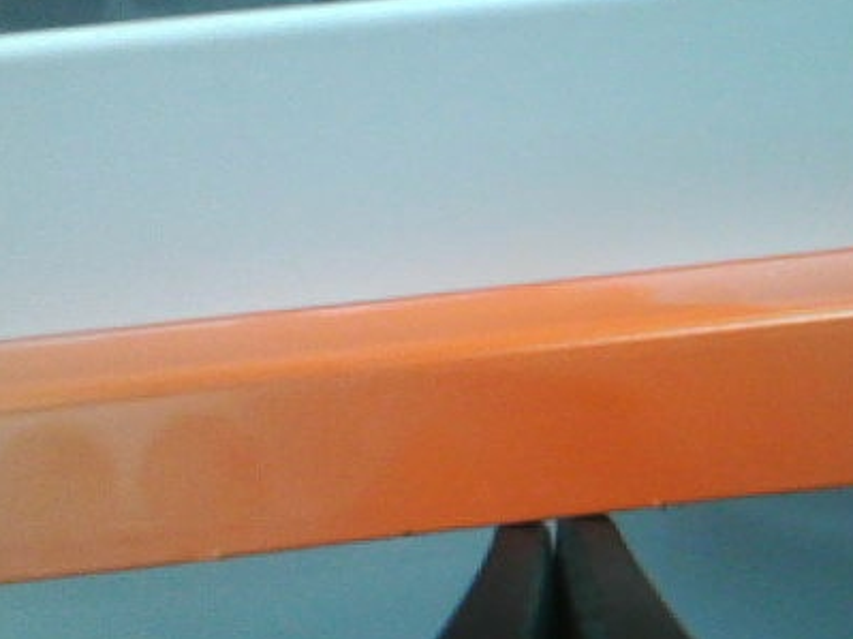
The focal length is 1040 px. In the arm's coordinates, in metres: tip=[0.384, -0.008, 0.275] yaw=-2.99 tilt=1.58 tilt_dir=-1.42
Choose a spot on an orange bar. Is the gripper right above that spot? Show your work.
Orange bar: pixel (127, 447)
Spot straight below the gripper: (554, 575)
Error right in the image ≈ -0.044 m
Error up in the image ≈ -0.002 m
Image right, in the arm's axes = (cos(yaw), sin(yaw)) = (cos(-2.99), sin(-2.99)) = (-0.989, -0.151)
Image up, in the arm's axes = (-sin(yaw), cos(yaw)) = (0.151, -0.989)
Move = error right × image right + error up × image up = -0.044 × (-0.989, -0.151) + (-0.002) × (0.151, -0.989) = (0.043, 0.009) m
New position = tip + move = (0.384, -0.008) + (0.043, 0.009) = (0.427, 0.001) m
Length of the move = √(0.043² + 0.009²) = 0.044 m
Lined up (within 0.02 m)? 0.044 ≥ 0.02, so no
